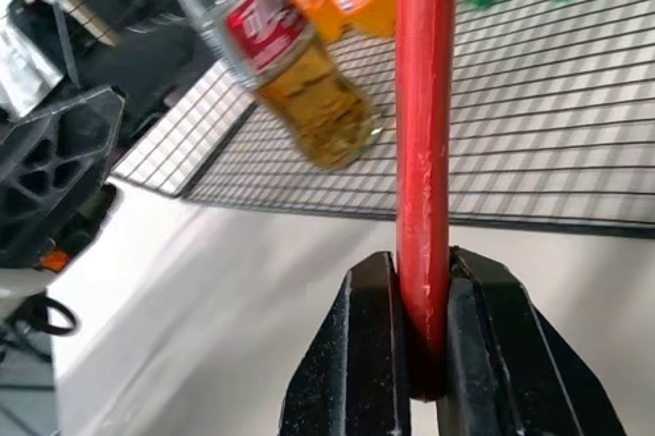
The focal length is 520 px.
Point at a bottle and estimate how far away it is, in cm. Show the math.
Location: (242, 15)
Endpoints: (221, 57), (285, 0)
Size in the image = √((285 - 221)² + (57 - 0)²) = 86 px
Physical size ≈ 4.6 cm
Distance = focal length · physical size / size in the image = 520 · 4.6 / 86 = 27.8 cm
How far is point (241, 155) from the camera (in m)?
0.434
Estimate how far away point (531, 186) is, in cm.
21.4
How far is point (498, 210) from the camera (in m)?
0.216
